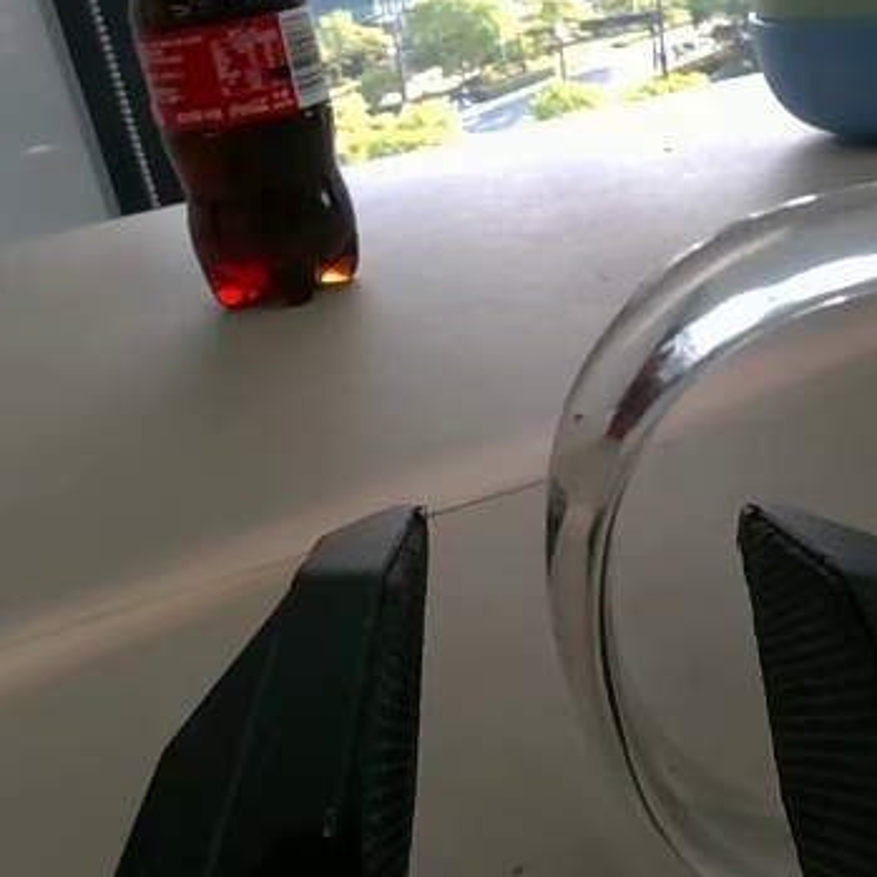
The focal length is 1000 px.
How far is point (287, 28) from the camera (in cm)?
30.6
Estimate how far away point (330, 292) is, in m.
0.35
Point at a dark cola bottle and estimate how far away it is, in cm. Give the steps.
Position in the image: (242, 91)
Opposite edges: (149, 94), (321, 54)
Size in pixels = √((321 − 149)² + (94 − 54)²) = 177 px
Real size ≈ 5.7 cm
Depth = focal length × real size / size in pixels = 1000 × 5.7 / 177 = 32.2 cm
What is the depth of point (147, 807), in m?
0.07
